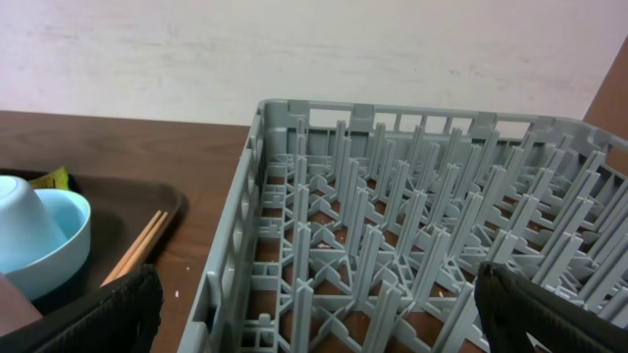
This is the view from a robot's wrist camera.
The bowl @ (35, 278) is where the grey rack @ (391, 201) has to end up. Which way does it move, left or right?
Left.
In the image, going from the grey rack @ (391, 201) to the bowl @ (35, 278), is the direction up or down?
Down.
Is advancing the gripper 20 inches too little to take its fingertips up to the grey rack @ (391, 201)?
No.
